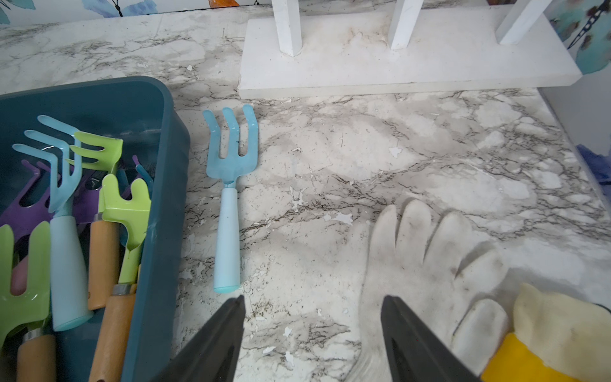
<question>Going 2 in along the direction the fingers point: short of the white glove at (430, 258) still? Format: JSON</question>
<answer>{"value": true}</answer>
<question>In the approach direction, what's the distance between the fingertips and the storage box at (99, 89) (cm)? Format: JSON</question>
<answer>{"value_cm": 19.9}</answer>
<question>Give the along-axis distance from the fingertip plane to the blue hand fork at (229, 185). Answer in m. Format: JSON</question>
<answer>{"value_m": 0.159}</answer>
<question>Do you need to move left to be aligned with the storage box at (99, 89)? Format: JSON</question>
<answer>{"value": true}</answer>
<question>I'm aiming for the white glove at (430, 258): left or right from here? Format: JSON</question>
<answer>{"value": "right"}</answer>
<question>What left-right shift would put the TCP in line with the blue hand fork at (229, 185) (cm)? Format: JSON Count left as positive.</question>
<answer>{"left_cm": 9.1}</answer>
